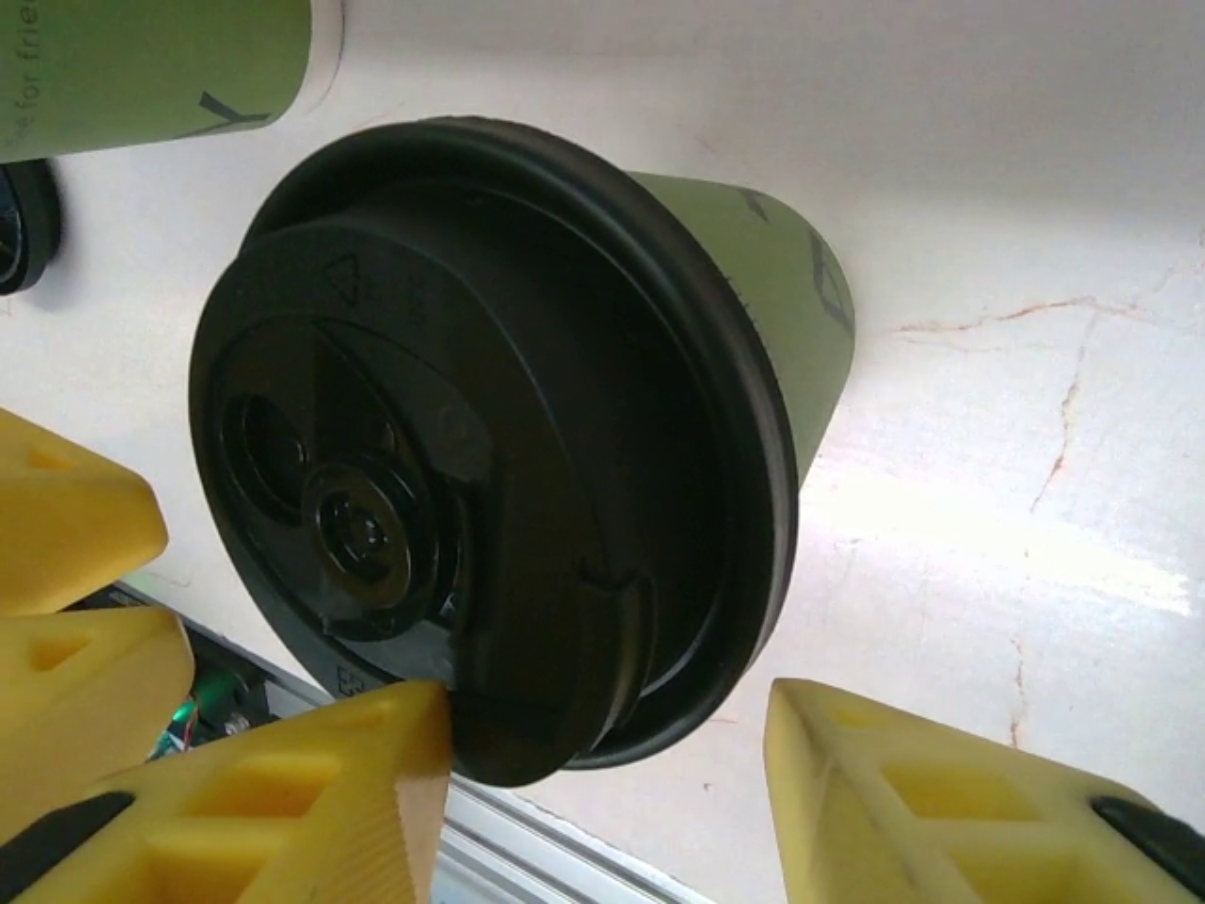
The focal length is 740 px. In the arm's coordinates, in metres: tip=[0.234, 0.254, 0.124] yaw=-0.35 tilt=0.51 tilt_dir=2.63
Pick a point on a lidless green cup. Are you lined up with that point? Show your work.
Lidless green cup: pixel (153, 78)
Where the gripper would land: (609, 716)
Error right in the picture ≈ -0.147 m
Error up in the picture ≈ 0.083 m
Picture right, in the arm's axes = (cos(yaw), sin(yaw)) = (cos(-0.35), sin(-0.35)) = (0.939, -0.343)
Picture up, in the arm's axes = (-sin(yaw), cos(yaw)) = (0.343, 0.939)
Move = error right * picture right + error up * picture up = -0.147 * (0.939, -0.343) + 0.083 * (0.343, 0.939) = (-0.110, 0.128) m
Target = tip + move = (0.234, 0.254) + (-0.110, 0.128) = (0.124, 0.382) m
Distance to move = sqrt((-0.110)^2 + 0.128^2) = 0.169 m
Lined up (within 0.02 m)? 0.169 >= 0.02, so no
